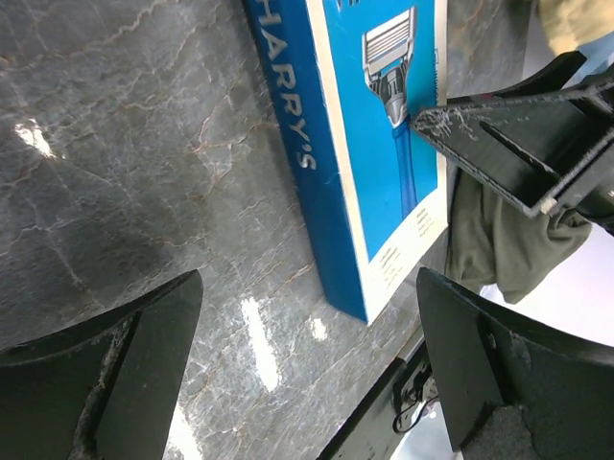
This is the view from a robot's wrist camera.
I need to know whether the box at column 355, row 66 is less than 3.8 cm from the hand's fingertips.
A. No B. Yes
A. No
